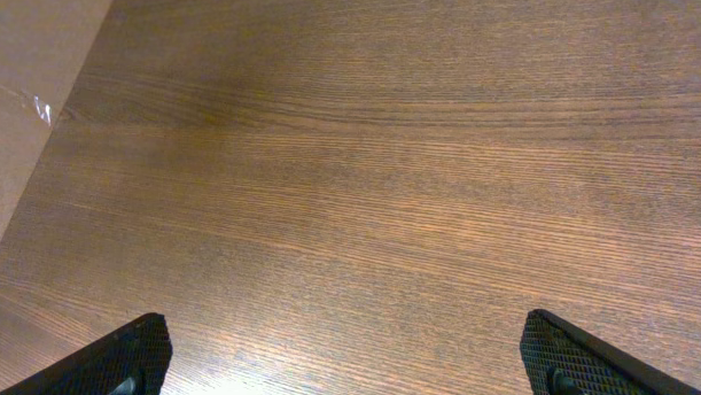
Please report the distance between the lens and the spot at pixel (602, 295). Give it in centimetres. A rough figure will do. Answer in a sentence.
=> It's about 21 centimeters away.
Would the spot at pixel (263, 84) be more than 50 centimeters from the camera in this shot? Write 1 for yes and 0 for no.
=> 0
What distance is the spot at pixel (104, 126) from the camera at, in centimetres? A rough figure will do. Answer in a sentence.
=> It's about 42 centimeters away.
